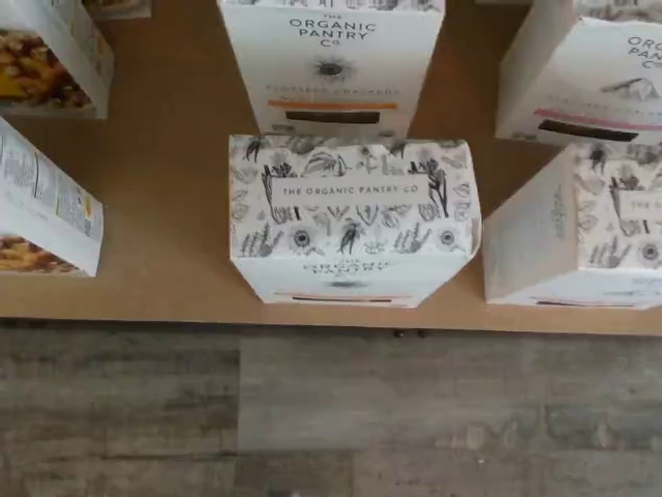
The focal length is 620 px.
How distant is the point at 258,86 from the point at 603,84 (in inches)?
8.82

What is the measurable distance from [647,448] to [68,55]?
0.548m

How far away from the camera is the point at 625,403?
54.3 centimetres

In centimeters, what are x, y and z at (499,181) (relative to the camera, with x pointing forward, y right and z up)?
(50.5, 12.9, 6.3)

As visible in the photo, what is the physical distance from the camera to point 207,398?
21.08 inches

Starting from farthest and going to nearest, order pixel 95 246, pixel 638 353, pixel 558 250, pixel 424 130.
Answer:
pixel 638 353 → pixel 424 130 → pixel 95 246 → pixel 558 250

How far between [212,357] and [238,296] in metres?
0.090

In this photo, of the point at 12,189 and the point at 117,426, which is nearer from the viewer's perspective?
the point at 12,189

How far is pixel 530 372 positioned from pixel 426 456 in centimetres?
11.6

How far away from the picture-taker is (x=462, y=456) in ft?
1.740

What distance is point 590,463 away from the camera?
531mm

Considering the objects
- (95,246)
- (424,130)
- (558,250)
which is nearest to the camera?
(558,250)

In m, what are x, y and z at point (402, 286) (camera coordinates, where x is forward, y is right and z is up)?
(0.378, 0.038, -0.016)

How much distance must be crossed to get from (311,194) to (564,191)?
132 mm

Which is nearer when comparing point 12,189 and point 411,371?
point 12,189

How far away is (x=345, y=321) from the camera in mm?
483

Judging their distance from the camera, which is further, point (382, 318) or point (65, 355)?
point (65, 355)

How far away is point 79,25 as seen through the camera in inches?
17.27

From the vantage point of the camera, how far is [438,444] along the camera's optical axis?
532 millimetres

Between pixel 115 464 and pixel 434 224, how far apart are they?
370 millimetres

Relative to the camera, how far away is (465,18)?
21.38 inches

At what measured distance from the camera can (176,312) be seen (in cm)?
47.7

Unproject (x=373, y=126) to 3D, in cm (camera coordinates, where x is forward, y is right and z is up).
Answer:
(48.5, 2.7, 10.3)
